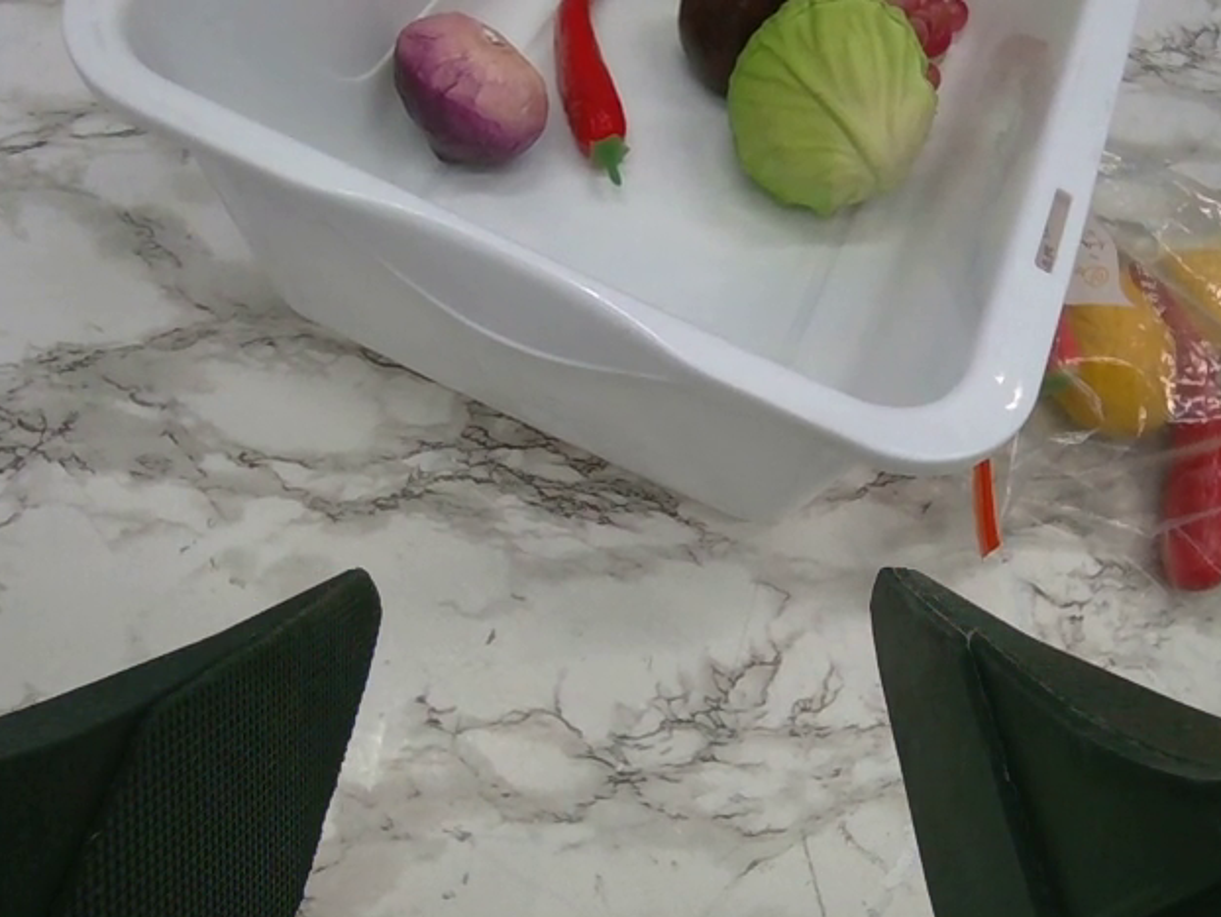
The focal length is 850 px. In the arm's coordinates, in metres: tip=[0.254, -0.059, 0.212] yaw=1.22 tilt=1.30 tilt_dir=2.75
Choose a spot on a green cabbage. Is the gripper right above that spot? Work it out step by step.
Green cabbage: at (827, 89)
Spot straight below the gripper: (564, 741)
Gap right in the image ≈ 0.102 m
Gap up in the image ≈ 0.272 m
Image right, in the arm's axes = (cos(yaw), sin(yaw)) = (cos(1.22), sin(1.22)) = (0.344, 0.939)
Image up, in the arm's axes = (-sin(yaw), cos(yaw)) = (-0.939, 0.344)
Move = gap right × image right + gap up × image up = 0.102 × (0.344, 0.939) + 0.272 × (-0.939, 0.344) = (-0.220, 0.189) m
Target = tip + move = (0.254, -0.059) + (-0.220, 0.189) = (0.034, 0.130) m
Length of the move = √((-0.220)² + 0.189²) = 0.290 m
Lined up (within 0.02 m)? 0.290 ≥ 0.02, so no
